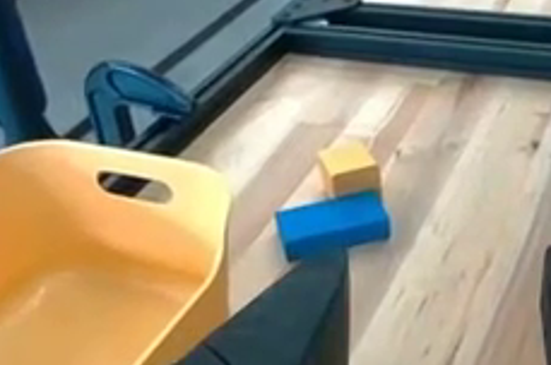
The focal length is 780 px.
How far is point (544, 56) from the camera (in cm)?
57.9
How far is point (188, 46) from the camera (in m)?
2.81
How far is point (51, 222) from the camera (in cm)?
41.0
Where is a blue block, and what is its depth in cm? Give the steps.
Position in the image: (338, 224)
Edge pixels: (279, 236), (385, 213)
Size in the image = sqrt((385 - 279)**2 + (236 - 213)**2) = 108 px
Physical size ~ 6.0 cm
Distance = focal length * physical size / size in the image = 780 * 6.0 / 108 = 43.3 cm
